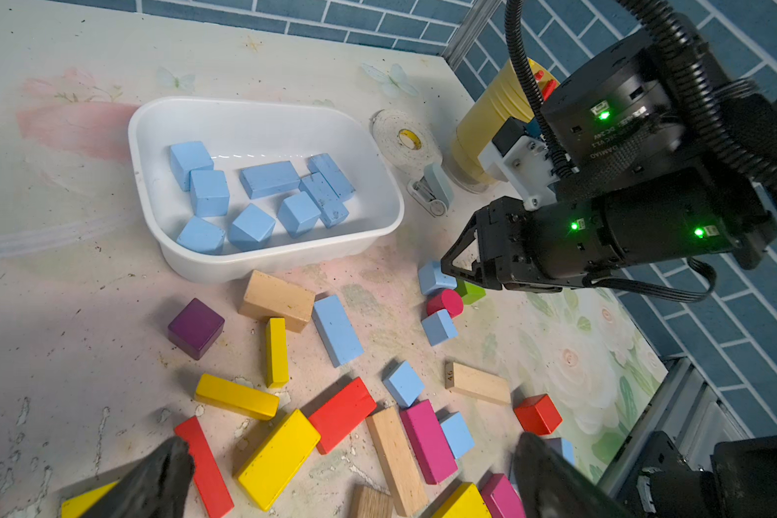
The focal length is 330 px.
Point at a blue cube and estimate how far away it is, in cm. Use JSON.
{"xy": [191, 158], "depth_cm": 31.4}
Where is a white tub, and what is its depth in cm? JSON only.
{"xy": [250, 133], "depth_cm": 35.6}
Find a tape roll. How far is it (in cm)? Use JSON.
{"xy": [405, 141], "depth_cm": 51.9}
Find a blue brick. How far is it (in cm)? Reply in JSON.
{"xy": [336, 331], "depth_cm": 31.1}
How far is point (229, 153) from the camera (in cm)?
36.3
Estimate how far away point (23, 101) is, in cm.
30.6
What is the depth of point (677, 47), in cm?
13.9
